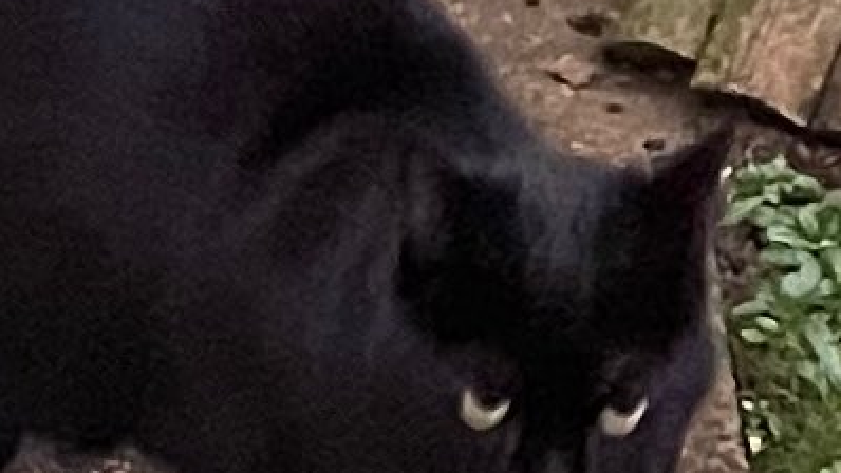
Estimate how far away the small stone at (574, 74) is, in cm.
303.3
